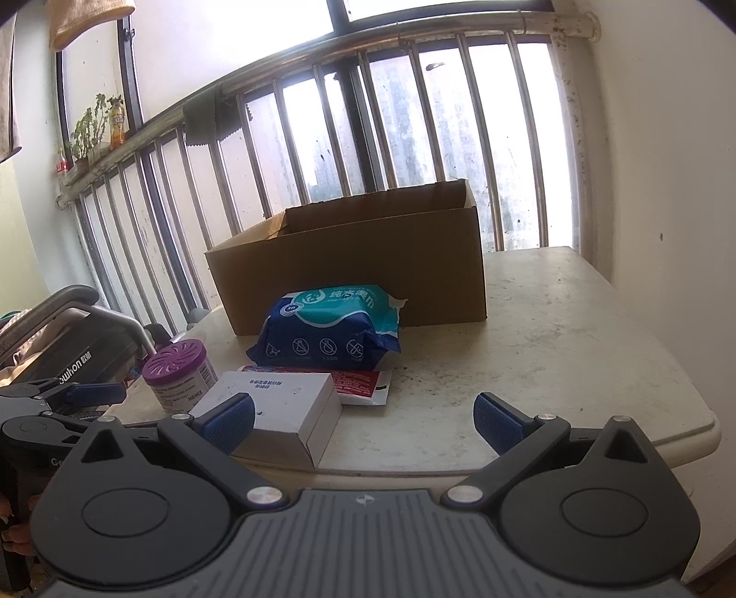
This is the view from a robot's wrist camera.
Input: camera to pixel (401, 81) distance pls
(in millimetres) No need to be exact. Answer in a sentence.
Output: From the lens, pixel (401, 81) is about 717 mm away.
Input: How far is pixel (316, 410) away from pixel (333, 273) (millimetres)? No need to be exact. Answer in a sentence.
Output: The 3D distance between pixel (316, 410) and pixel (333, 273) comes to 153 mm.
Input: Find the real distance, not the image one, between pixel (572, 375) and pixel (401, 81). (in millimetres) No need to be exact. Tell me briefly.
Output: Straight-line distance, pixel (572, 375) to pixel (401, 81): 803 mm.
Input: camera to pixel (316, 410) distance pls
(in millimetres) No need to be exact. Answer in a sentence.
Output: Seen from the camera, pixel (316, 410) lies at a depth of 216 mm.
Input: From pixel (605, 330), how far is pixel (100, 133) (millimetres)? No need to be exact. Answer in a sentence.
Output: As the crow flies, pixel (605, 330) to pixel (100, 133) is 1601 mm.
Input: depth of pixel (100, 133)
(in millimetres) No need to be exact. Answer in a sentence.
Output: The depth at pixel (100, 133) is 894 mm.
